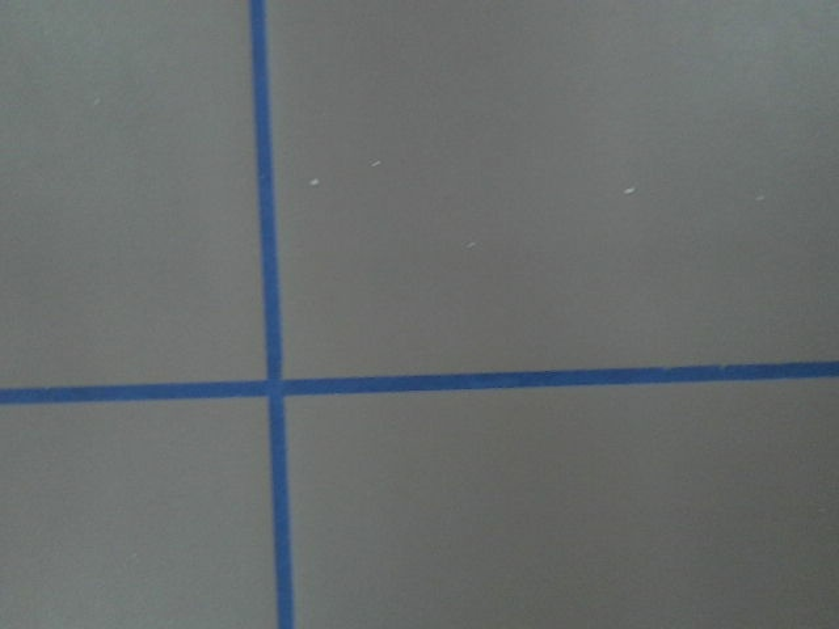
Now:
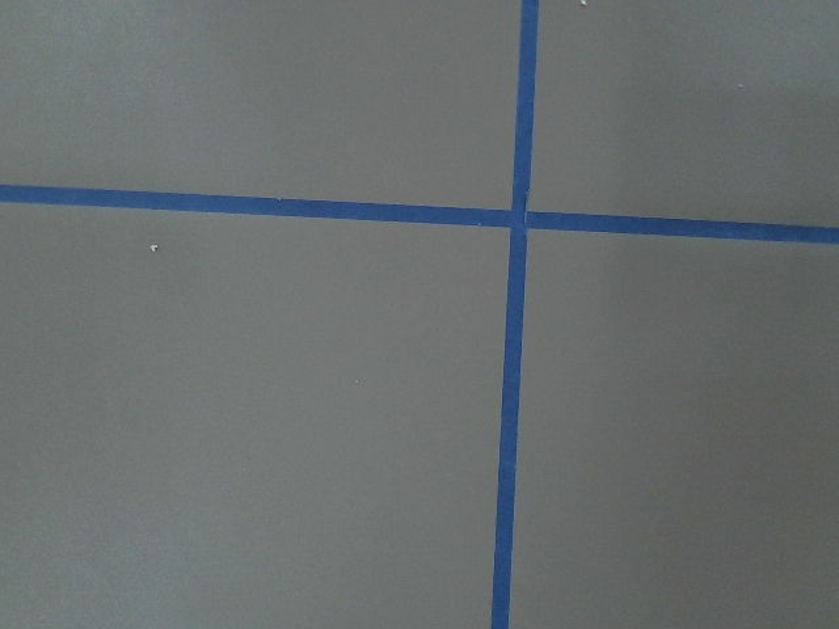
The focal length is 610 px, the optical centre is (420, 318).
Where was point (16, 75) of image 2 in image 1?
out of view
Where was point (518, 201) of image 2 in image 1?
[273, 371]
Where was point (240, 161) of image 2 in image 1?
[10, 355]
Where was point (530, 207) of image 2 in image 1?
[285, 376]
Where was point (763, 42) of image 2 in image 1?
[494, 202]
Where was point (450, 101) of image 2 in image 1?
[202, 282]
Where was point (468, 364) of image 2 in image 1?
[236, 532]
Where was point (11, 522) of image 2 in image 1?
out of view
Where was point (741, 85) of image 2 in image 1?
[476, 244]
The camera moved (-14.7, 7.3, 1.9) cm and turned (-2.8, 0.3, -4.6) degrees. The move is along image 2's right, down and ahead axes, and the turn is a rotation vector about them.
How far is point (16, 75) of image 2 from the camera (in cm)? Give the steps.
Same point in image 1: out of view, so can't triangulate
Estimated depth ≈ 34.6 cm
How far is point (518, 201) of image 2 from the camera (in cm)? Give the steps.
Same point in image 1: (273, 371)
Lens distortion: small
Without the rotation = (273, 371) rotated by (2.8, -0.3, 4.6) degrees = (267, 329)
Shift in x = 267 - 518 = -251 px
Pixels from centre = 267 - 420 = -153 px
Depth = (focal length * move right - pixels from centre * move ahead) / shift = (610 * (-14.7) - (-153) * 1.9) / (-251) = (-8967 - (-290.7)) / (-251) = -8676.3 / (-251) = 34.6 cm
